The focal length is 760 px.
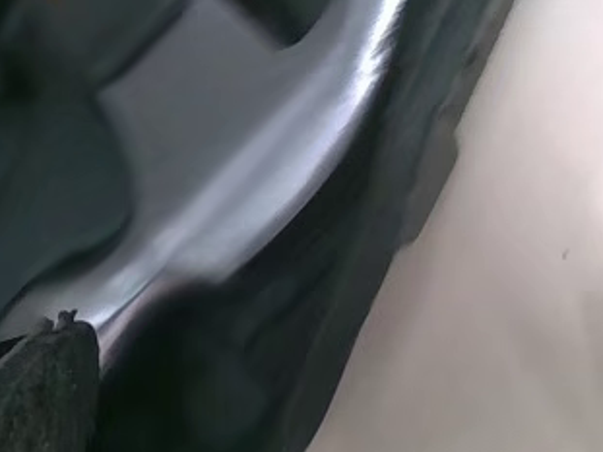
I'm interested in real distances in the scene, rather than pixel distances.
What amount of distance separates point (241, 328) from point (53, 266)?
1.40 inches

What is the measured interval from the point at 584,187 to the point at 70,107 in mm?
84

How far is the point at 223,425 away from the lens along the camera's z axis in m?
0.11

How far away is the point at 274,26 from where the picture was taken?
0.11 metres

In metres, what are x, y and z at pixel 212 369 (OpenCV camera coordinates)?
(-0.014, 0.022, 0.114)

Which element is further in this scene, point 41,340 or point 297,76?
point 297,76

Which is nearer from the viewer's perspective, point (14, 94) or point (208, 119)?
point (208, 119)

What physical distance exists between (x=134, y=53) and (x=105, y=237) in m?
0.03

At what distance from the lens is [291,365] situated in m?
0.11

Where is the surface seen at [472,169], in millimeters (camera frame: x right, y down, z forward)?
(27, -9, 121)

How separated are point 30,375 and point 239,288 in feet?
0.14

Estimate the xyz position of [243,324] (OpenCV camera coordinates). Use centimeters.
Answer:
(-0.9, 1.5, 11.4)

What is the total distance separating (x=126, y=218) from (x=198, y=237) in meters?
0.01

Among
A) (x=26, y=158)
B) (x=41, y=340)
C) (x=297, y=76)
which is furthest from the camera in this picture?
(x=26, y=158)

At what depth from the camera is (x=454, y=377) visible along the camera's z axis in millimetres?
119

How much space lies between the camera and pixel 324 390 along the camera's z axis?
0.11m

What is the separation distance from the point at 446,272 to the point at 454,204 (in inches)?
0.43

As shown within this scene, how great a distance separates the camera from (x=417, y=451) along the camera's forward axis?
12.0cm

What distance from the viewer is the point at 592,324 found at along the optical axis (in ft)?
0.37

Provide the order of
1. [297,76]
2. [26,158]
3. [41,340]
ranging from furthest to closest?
[26,158] → [297,76] → [41,340]

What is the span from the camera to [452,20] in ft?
0.33

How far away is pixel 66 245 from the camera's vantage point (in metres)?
0.13
